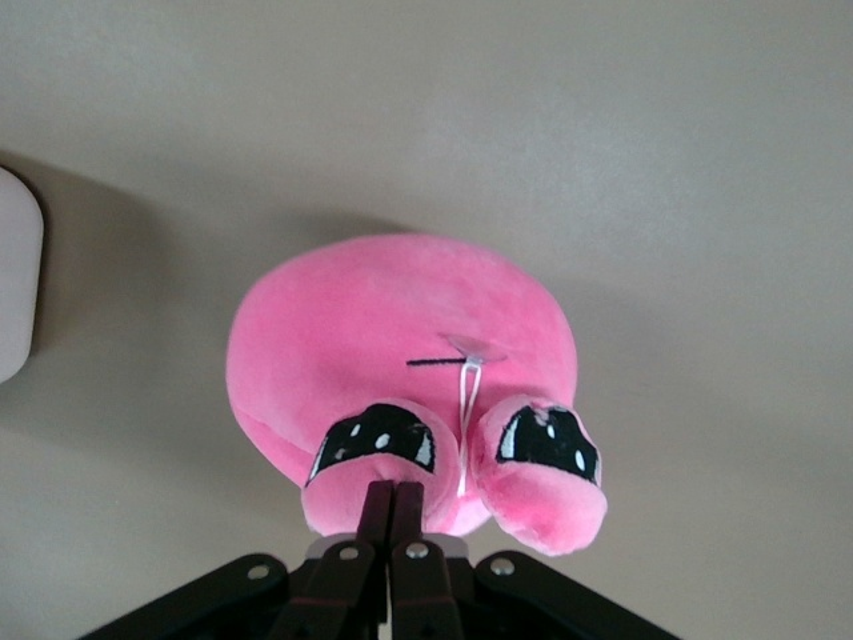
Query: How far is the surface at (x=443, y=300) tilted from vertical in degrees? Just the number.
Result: 15
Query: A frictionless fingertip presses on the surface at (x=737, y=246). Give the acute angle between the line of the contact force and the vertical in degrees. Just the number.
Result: 0
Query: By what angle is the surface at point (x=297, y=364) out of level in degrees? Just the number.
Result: 57
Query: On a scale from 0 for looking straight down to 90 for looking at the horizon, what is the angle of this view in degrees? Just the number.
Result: 15
